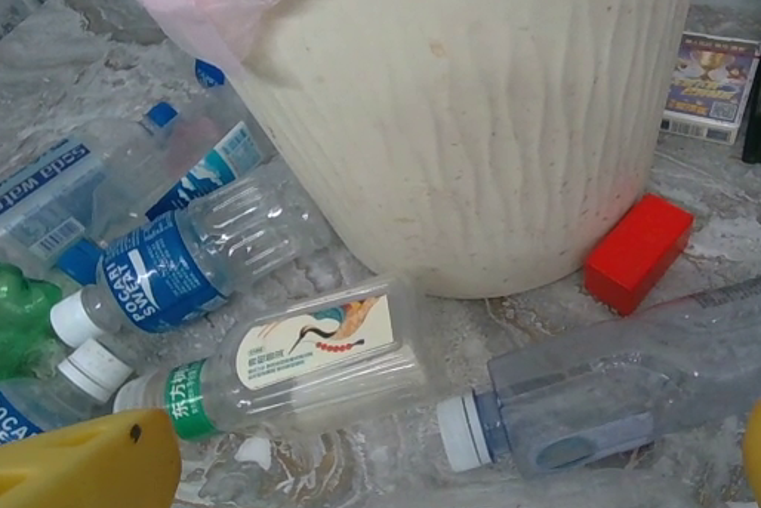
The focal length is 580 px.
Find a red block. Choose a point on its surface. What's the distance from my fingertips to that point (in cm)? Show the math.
Where the fingertips would meet: at (461, 432), depth: about 9.3 cm
Red block: at (638, 251), depth: about 30.5 cm
Ahead = object depth - fingertip depth = 30.5 - 9.3 = 21.2 cm
Right of the fingertips: about 9.6 cm
Down from the fingertips: about -1.6 cm
Distance = sqrt(ahead^2 + right^2 + down^2) = sqrt(21.2^2 + 9.6^2 + (-1.6)^2) = 23.3 cm
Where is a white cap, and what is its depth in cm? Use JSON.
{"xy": [92, 368], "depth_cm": 30.2}
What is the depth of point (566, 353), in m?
0.25
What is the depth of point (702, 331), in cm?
25.0
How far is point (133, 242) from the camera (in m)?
0.33
